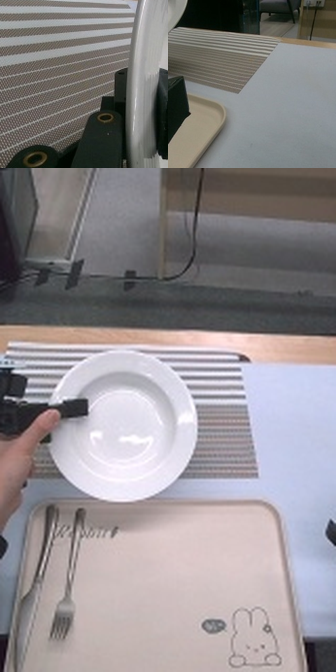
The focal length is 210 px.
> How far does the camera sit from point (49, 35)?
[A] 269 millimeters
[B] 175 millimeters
A
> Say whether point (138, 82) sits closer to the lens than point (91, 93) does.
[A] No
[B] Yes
B
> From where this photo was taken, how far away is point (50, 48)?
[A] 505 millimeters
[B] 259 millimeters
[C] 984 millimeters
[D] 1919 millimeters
B
